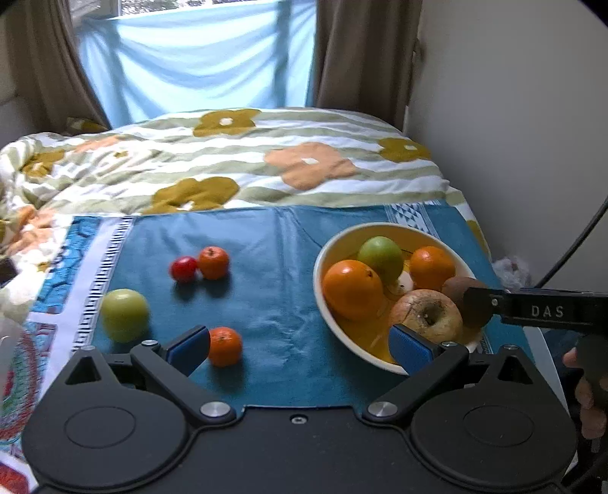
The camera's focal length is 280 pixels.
Query: Depth estimate for the surface at (155, 278), please. [cm] Leave out the unit.
Result: 31.6
Query: Depth reading at the surface at (358, 332) in cm? Leave out the unit.
Result: 27.9
Query: Need depth of the surface at (202, 56) from the camera. [cm] Leave out the unit.
Result: 114.1
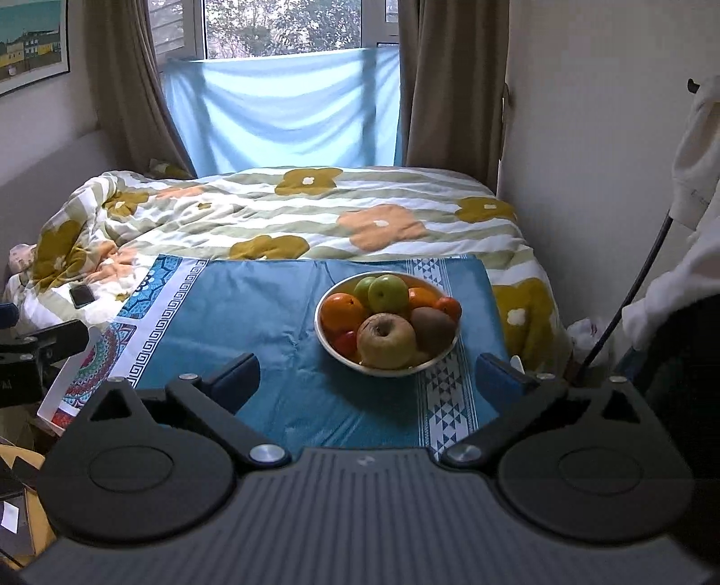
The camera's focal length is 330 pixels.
Query: Depth estimate for the surface at (373, 82), please. [cm] Leave out the unit.
Result: 153.2
Query: Depth reading at the surface at (556, 93) in cm? Leave out the unit.
Result: 93.3
Query: Need depth of the surface at (124, 112) from the camera. [cm] Leave out the unit.
Result: 137.5
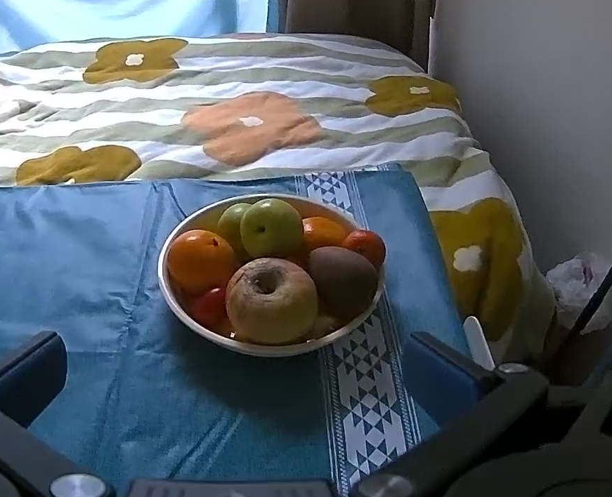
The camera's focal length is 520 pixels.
Query: Depth estimate for the surface at (357, 139), please. [cm] Leave out the unit.
Result: 106.5
Query: Depth reading at the surface at (268, 431) in cm? Leave out the unit.
Result: 37.8
Query: Need depth of the surface at (500, 340) from the camera. [cm] Leave out the unit.
Result: 78.9
